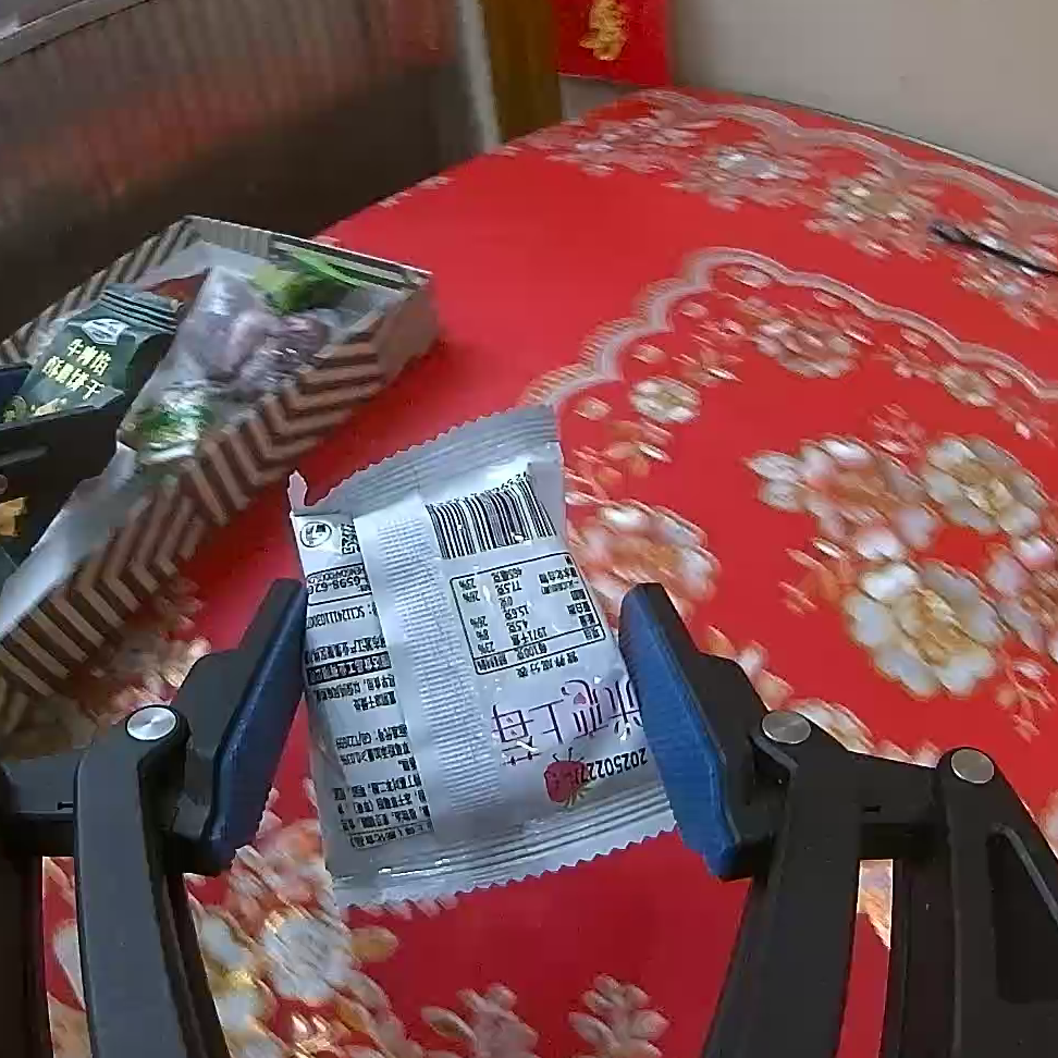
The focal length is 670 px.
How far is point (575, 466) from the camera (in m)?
0.254
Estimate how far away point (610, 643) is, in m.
0.106
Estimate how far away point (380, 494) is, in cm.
11.8
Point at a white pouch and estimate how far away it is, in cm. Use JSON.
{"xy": [470, 701], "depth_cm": 10.0}
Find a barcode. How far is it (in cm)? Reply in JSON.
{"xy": [506, 514], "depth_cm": 11.8}
